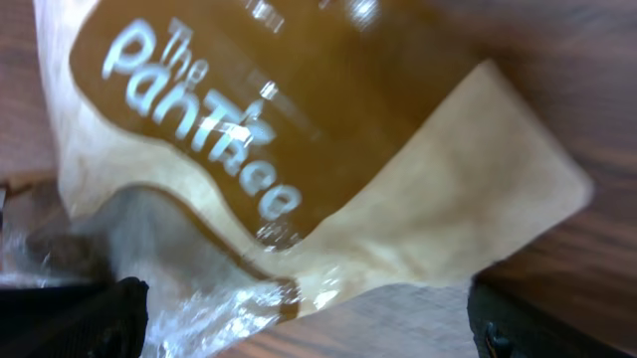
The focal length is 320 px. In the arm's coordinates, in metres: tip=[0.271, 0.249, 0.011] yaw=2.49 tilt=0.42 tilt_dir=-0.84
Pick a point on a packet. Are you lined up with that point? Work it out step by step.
Packet: pixel (311, 158)
Spot straight below the gripper: (335, 264)
Gap right in the picture ≈ -0.008 m
Gap up in the picture ≈ 0.037 m
Picture right, in the arm's axes = (cos(yaw), sin(yaw)) = (cos(2.49), sin(2.49)) = (-0.795, 0.606)
Picture up, in the arm's axes = (-sin(yaw), cos(yaw)) = (-0.606, -0.795)
Move = gap right × picture right + gap up × picture up = -0.008 × (-0.795, 0.606) + 0.037 × (-0.606, -0.795) = (-0.016, -0.034) m
New position = tip + move = (0.271, 0.249) + (-0.016, -0.034) = (0.255, 0.215) m
Distance to move = √((-0.016)² + (-0.034)²) = 0.038 m
Lined up (within 0.02 m)? 0.038 ≥ 0.02, so no
